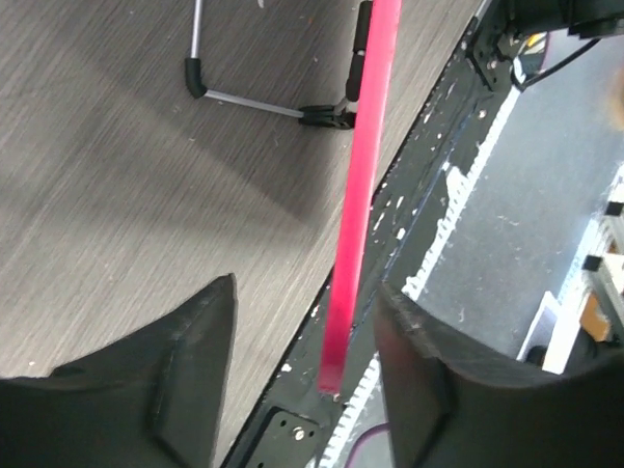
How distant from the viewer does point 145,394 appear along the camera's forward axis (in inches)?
2.58

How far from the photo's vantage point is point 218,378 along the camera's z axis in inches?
4.64

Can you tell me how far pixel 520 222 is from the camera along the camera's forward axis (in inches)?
24.51

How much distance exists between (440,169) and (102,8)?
35.4 cm

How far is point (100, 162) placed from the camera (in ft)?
0.913

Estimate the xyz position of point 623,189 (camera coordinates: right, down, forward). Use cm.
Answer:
(60.0, -8.6, 85.9)

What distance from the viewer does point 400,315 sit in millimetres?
104

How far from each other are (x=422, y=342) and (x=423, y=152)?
40.7 cm

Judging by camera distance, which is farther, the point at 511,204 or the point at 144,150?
the point at 511,204

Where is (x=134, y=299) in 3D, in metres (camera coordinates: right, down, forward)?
(-0.122, 0.045, 0.307)

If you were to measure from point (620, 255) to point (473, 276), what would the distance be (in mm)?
499

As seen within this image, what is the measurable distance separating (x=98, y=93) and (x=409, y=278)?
34.5 centimetres

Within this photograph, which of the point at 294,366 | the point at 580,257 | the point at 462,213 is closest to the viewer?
the point at 294,366

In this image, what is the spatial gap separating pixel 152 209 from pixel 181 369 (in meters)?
0.240

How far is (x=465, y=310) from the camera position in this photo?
56.9 cm

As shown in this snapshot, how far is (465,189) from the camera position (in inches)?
20.69

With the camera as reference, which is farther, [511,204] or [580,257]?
[580,257]

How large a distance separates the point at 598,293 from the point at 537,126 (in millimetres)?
426

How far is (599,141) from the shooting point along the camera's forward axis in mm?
750

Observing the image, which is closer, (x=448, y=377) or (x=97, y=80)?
(x=448, y=377)

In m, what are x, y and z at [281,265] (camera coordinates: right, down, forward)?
(-0.025, 0.026, 0.380)

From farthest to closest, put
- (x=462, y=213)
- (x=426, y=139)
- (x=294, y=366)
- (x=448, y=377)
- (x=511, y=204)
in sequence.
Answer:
(x=511, y=204) → (x=462, y=213) → (x=426, y=139) → (x=294, y=366) → (x=448, y=377)

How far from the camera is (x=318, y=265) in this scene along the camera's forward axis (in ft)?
1.333
